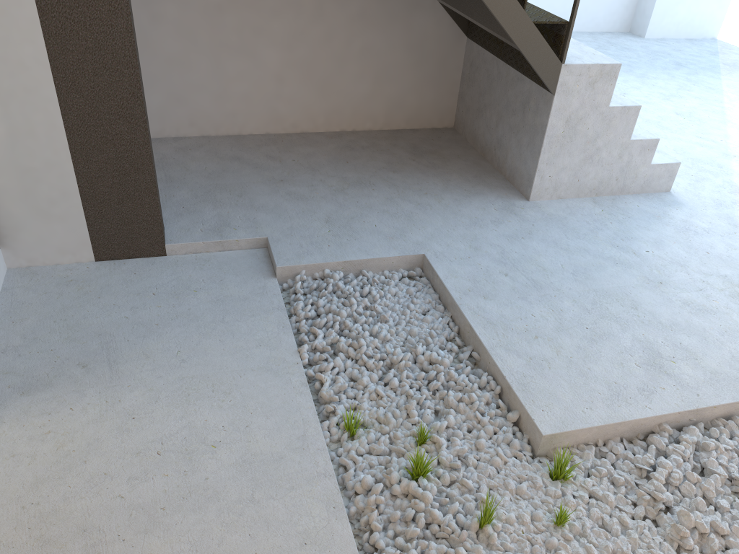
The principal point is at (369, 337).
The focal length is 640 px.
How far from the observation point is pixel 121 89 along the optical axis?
248cm

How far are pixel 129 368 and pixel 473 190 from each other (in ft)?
7.11

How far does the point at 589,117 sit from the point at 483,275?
45.2 inches

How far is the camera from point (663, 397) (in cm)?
233

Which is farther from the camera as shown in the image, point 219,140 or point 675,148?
point 675,148

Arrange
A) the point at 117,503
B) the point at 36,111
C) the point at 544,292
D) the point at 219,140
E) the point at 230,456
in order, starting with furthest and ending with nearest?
the point at 219,140, the point at 544,292, the point at 36,111, the point at 230,456, the point at 117,503

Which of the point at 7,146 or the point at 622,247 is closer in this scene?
the point at 7,146

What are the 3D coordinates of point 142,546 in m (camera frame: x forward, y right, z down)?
(1.77, -0.63, 0.58)

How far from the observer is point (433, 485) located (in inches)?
78.3

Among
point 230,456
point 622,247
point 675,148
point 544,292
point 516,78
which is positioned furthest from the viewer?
point 675,148

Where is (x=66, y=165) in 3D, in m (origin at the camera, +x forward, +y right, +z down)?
(2.60, -1.24, -0.70)

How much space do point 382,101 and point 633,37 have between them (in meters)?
4.42

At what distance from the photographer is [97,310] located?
2606 millimetres

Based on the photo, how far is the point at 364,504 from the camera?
77.6 inches

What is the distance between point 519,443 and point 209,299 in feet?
4.63

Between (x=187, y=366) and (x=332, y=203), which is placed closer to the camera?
(x=187, y=366)

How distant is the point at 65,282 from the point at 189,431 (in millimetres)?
1093

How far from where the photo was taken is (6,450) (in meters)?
2.01

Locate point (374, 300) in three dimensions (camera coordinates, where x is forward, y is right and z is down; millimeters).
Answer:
(2804, 21, -162)

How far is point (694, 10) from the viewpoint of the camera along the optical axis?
6994 millimetres

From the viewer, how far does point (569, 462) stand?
216 cm

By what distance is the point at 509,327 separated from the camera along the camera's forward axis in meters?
2.60

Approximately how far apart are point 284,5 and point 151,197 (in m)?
1.63
